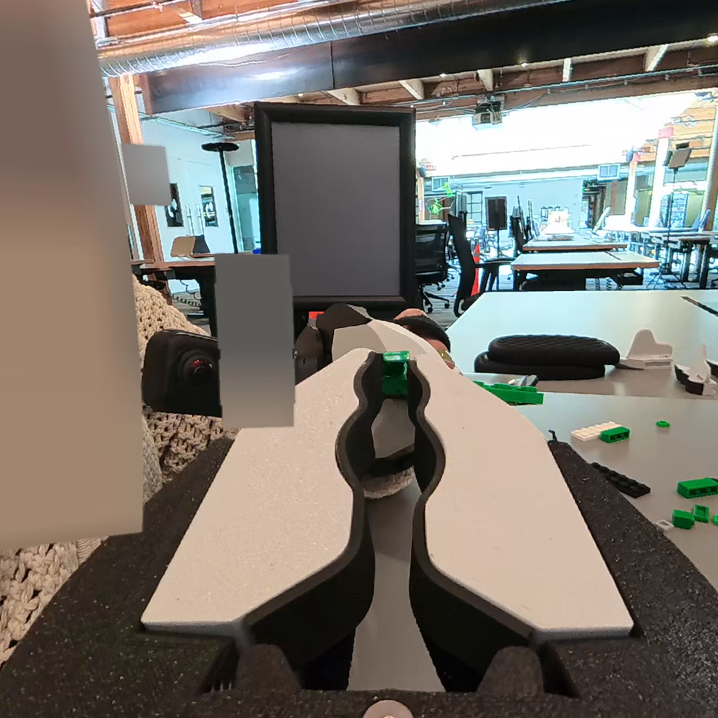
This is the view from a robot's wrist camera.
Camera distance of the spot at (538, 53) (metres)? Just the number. 4.52
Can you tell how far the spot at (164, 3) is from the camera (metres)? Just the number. 4.63
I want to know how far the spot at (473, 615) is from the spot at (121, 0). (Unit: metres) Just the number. 6.40
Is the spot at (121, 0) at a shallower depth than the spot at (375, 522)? no
